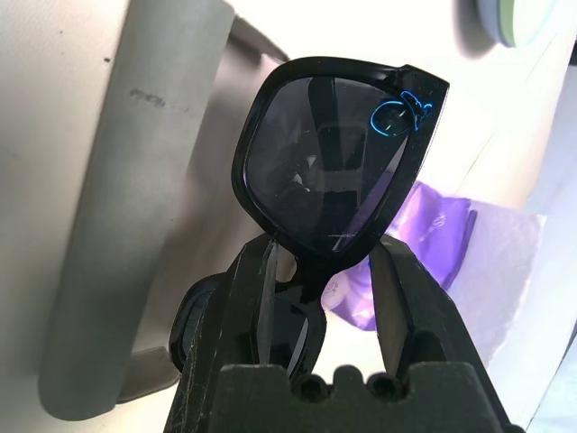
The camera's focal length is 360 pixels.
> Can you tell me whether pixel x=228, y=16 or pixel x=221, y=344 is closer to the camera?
pixel x=221, y=344
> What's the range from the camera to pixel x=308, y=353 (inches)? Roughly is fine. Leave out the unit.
5
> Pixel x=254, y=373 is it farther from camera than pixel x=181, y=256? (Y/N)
N
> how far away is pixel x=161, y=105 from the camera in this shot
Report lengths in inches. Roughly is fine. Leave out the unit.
4
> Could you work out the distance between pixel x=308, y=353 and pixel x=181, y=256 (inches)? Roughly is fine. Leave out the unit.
3
